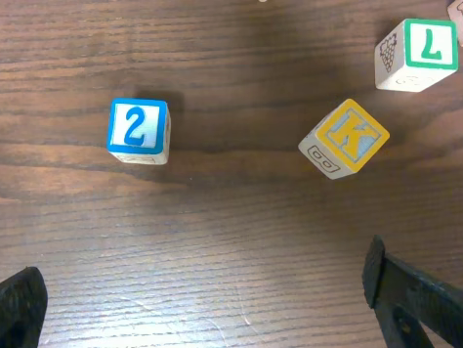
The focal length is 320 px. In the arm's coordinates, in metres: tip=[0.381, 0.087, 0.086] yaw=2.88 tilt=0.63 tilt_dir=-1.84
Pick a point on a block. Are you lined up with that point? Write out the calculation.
Block: at (344, 141)
Going straight down, the gripper lands at: (197, 265)
Gap right in the picture: about 0.077 m
Gap up in the picture: about 0.067 m
Picture right, in the arm's axes = (cos(yaw), sin(yaw)) = (cos(2.88), sin(2.88)) = (-0.966, 0.259)
Picture up, in the arm's axes = (-sin(yaw), cos(yaw)) = (-0.259, -0.966)
Move = gap right * picture right + gap up * picture up = 0.077 * (-0.966, 0.259) + 0.067 * (-0.259, -0.966) = (-0.092, -0.045) m
Goal = tip + move = (0.381, 0.087) + (-0.092, -0.045) = (0.289, 0.042) m
Distance to move = sqrt((-0.092)^2 + (-0.045)^2) = 0.102 m
Lined up (within 0.02 m)? 0.102 >= 0.02, so no
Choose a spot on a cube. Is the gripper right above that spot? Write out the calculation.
Cube: at (138, 138)
Going straight down, the gripper lands at: (197, 265)
Gap right in the picture: about -0.031 m
Gap up in the picture: about 0.066 m
Picture right, in the arm's axes = (cos(yaw), sin(yaw)) = (cos(2.88), sin(2.88)) = (-0.966, 0.259)
Picture up, in the arm's axes = (-sin(yaw), cos(yaw)) = (-0.259, -0.966)
Move = gap right * picture right + gap up * picture up = -0.031 * (-0.966, 0.259) + 0.066 * (-0.259, -0.966) = (0.013, -0.072) m
Goal = tip + move = (0.381, 0.087) + (0.013, -0.072) = (0.394, 0.015) m
Distance to move = sqrt(0.013^2 + (-0.072)^2) = 0.073 m
Lined up (within 0.02 m)? 0.073 >= 0.02, so no
